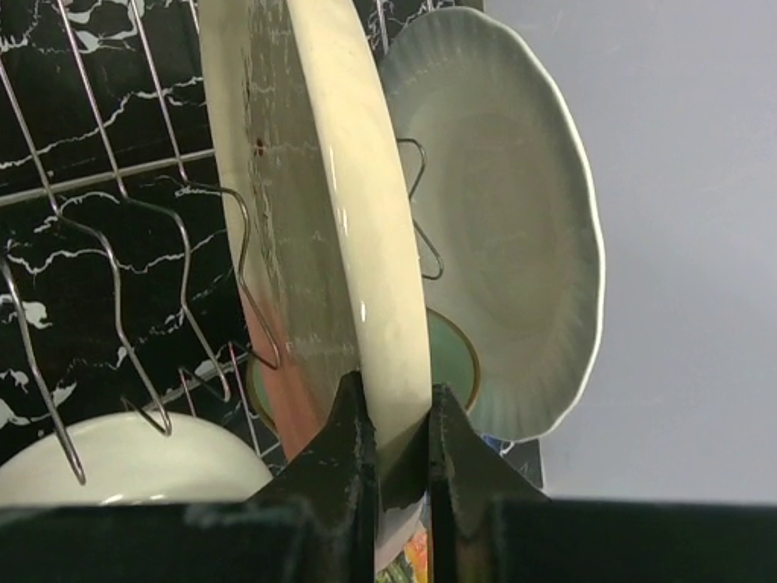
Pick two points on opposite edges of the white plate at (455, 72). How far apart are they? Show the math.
Real size ≈ 17.9 cm
Edge pixels: (461, 8), (548, 430)
Size in the image = √((548 - 461)² + (430 - 8)²) = 431 px
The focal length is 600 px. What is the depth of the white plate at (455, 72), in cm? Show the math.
Distance = focal length × real size / size in the image = 600 × 17.9 / 431 = 24.9 cm
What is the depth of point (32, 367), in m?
0.26
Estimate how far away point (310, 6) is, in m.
0.11
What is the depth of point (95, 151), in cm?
27.6
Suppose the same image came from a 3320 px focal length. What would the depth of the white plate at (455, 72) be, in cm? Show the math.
Distance = focal length × real size / size in the image = 3320 × 17.9 / 431 = 137.9 cm
